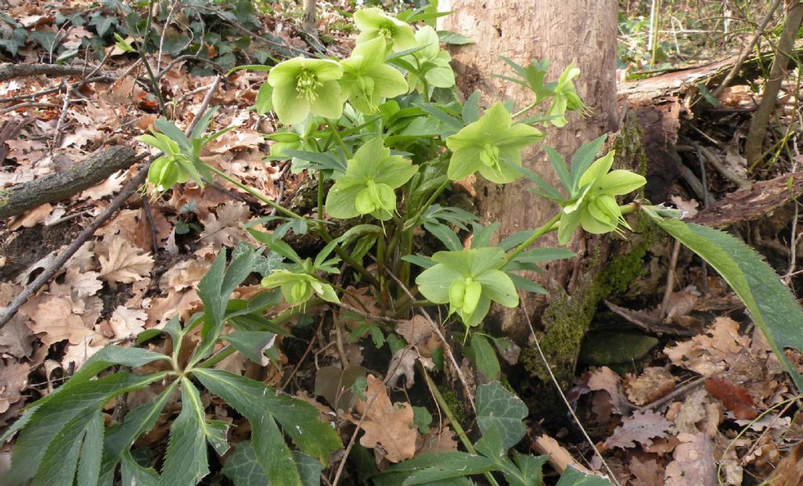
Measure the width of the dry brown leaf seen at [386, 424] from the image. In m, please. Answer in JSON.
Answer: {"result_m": 0.033}
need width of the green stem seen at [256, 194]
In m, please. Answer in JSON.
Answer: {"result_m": 0.004}
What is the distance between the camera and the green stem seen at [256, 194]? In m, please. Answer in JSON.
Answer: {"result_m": 0.338}
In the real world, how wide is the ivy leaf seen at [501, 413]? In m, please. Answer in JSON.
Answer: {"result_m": 0.039}
